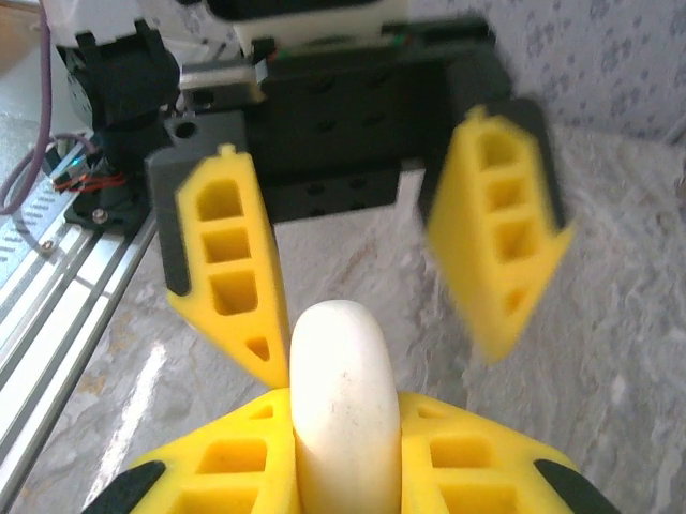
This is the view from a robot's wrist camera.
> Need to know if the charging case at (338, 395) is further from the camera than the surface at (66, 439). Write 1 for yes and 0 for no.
0
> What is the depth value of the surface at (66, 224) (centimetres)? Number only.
40.5
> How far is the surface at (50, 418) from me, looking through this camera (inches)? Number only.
11.7
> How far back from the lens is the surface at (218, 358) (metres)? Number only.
0.341
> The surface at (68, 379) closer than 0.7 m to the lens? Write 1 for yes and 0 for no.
1
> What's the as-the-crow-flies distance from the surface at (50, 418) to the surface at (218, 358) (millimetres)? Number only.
121
